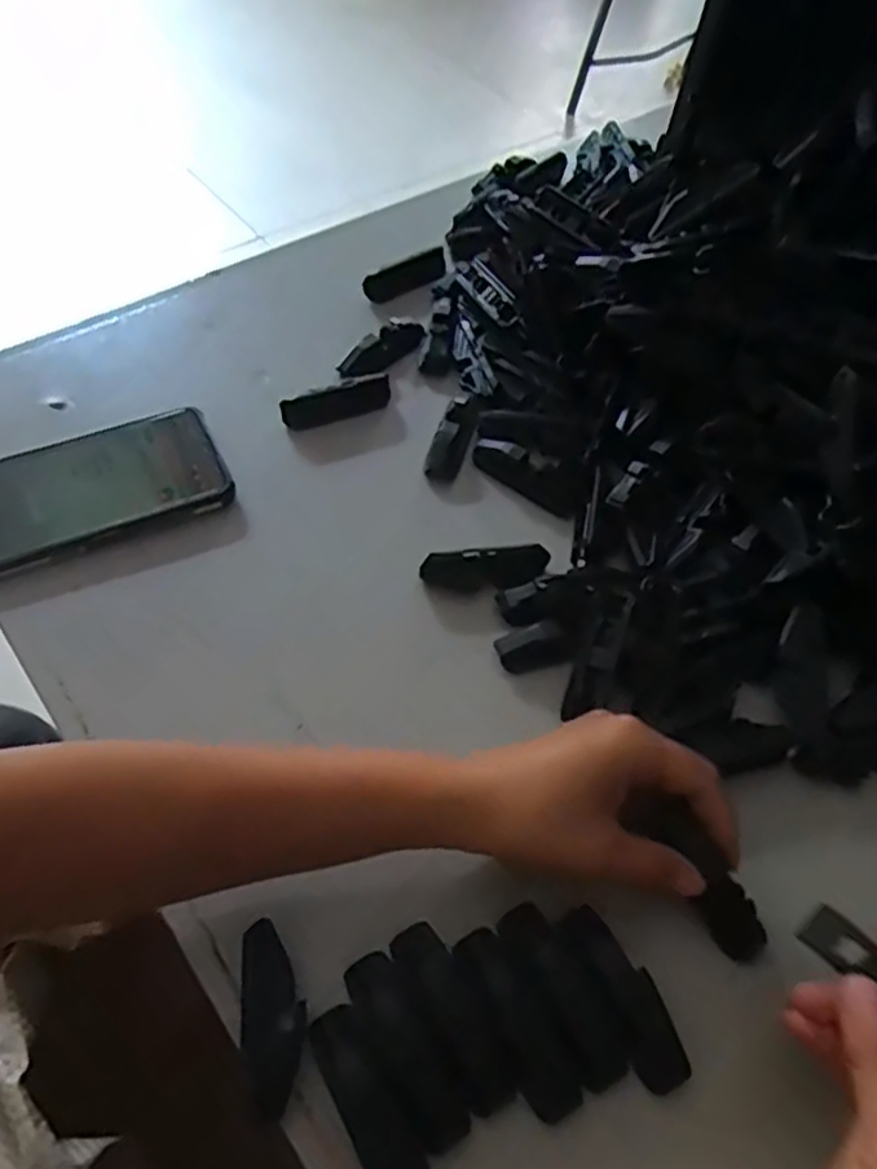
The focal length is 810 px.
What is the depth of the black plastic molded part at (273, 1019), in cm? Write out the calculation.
Edges: (271, 921), (271, 1121)
Physical size ≈ 7.9 cm
Size in pixels = 1121 − 921 = 200 px
Depth = focal length × physical size / size in pixels = 810 × 7.9 / 200 = 32.0 cm
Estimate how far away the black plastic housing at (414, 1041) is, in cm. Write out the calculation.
Edges: (357, 960), (457, 1144)
Physical size ≈ 8.3 cm
Size in pixels = √((457 − 357)² + (1144 − 960)²) = 209 px
Depth = focal length × physical size / size in pixels = 810 × 8.3 / 209 = 32.2 cm
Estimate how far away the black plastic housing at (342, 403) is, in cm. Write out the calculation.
Edges: (281, 417), (390, 388)
Physical size ≈ 7.3 cm
Size in pixels = √((390 − 281)² + (417 − 388)²) = 113 px
Depth = focal length × physical size / size in pixels = 810 × 7.3 / 113 = 52.3 cm
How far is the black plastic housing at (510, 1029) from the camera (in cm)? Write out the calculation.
Edges: (459, 940), (542, 1112)
Physical size ≈ 7.7 cm
Size in pixels = √((542 − 459)² + (1112 − 940)²) = 191 px
Depth = focal length × physical size / size in pixels = 810 × 7.7 / 191 = 32.7 cm
